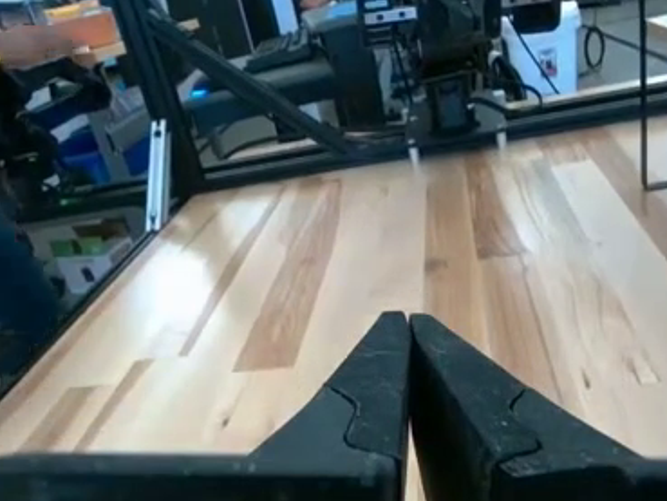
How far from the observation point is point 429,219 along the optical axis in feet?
1.803

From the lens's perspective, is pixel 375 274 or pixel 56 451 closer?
pixel 56 451

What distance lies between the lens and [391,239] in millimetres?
529

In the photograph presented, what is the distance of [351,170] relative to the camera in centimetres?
72.5

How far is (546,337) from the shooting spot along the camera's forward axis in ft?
1.174

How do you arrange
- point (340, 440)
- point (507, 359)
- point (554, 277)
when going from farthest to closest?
point (554, 277) → point (507, 359) → point (340, 440)

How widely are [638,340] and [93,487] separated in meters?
0.359

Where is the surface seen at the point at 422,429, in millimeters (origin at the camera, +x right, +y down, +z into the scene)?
(13, 27, 88)

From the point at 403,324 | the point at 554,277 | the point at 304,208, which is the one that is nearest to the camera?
the point at 403,324

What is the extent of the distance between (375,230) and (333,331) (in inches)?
6.39

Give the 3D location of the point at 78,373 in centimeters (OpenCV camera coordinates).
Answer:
(-19.3, 9.3, 45.2)

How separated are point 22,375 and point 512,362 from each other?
0.375 m

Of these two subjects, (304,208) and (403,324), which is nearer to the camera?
(403,324)

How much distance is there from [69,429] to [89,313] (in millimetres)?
167

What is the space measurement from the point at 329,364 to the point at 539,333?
0.135 meters

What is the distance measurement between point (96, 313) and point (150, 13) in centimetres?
38.5

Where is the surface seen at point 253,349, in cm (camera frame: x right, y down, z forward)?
(-5.6, 7.1, 42.2)

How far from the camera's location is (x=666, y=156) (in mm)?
549

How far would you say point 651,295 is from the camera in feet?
1.211

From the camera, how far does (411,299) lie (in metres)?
0.434

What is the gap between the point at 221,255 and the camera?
1.916 feet

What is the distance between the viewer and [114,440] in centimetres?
36.9

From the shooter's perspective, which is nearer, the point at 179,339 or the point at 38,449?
the point at 38,449
